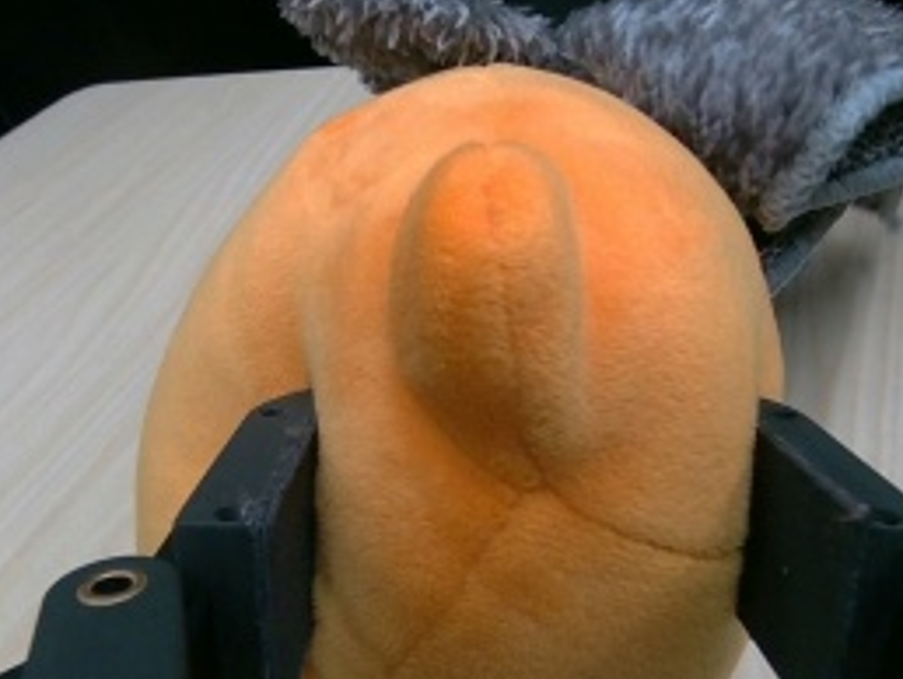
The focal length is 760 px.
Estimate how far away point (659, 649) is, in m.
0.082
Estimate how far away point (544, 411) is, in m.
0.076
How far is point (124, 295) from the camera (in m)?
0.334
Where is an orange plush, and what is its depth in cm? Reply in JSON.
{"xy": [484, 267], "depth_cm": 7.4}
